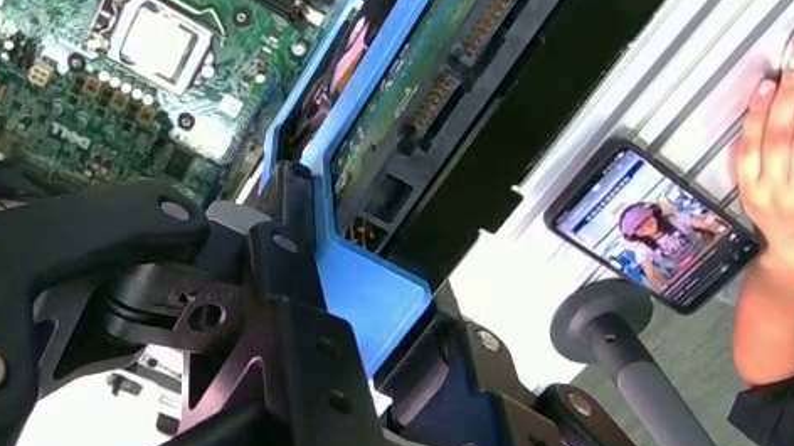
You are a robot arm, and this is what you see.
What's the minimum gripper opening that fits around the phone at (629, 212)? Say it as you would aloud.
Three inches

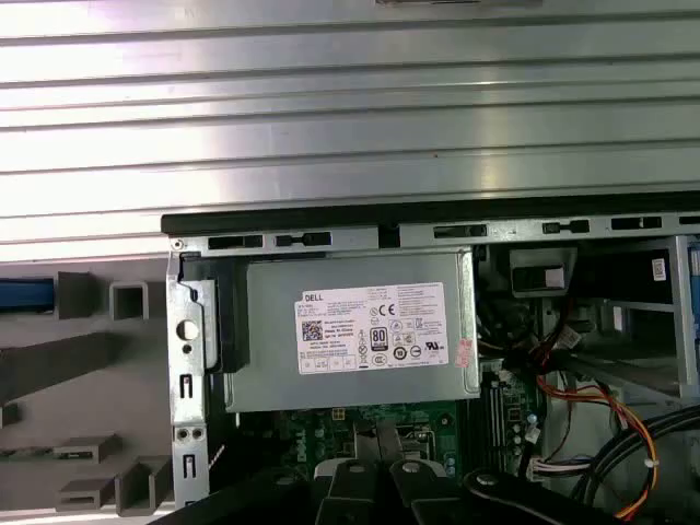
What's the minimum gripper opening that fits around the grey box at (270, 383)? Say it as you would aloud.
Three inches

